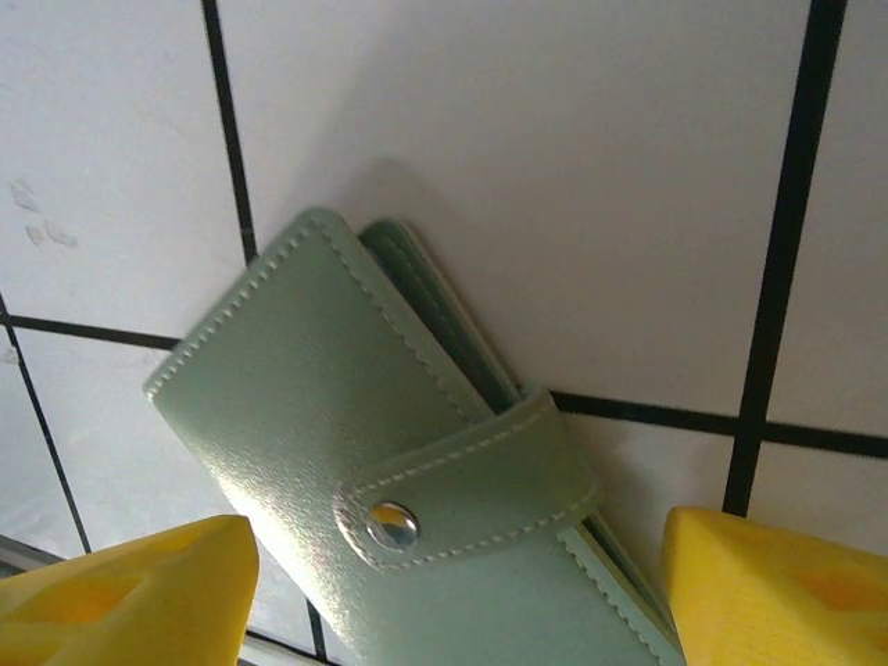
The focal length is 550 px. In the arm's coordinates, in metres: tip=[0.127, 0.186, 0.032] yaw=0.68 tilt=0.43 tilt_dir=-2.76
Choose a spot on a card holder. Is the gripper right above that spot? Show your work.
Card holder: pixel (347, 444)
Going straight down, the gripper lands at: (465, 525)
Error right in the picture ≈ -0.025 m
Error up in the picture ≈ 0.011 m
Picture right, in the arm's axes = (cos(yaw), sin(yaw)) = (cos(0.68), sin(0.68)) = (0.778, 0.629)
Picture up, in the arm's axes = (-sin(yaw), cos(yaw)) = (-0.629, 0.778)
Move = error right × picture right + error up × picture up = -0.025 × (0.778, 0.629) + 0.011 × (-0.629, 0.778) = (-0.026, -0.007) m
Target = tip + move = (0.127, 0.186) + (-0.026, -0.007) = (0.101, 0.179) m
Length of the move = √((-0.026)² + (-0.007)²) = 0.027 m
Lined up (within 0.02 m)? 0.027 ≥ 0.02, so no
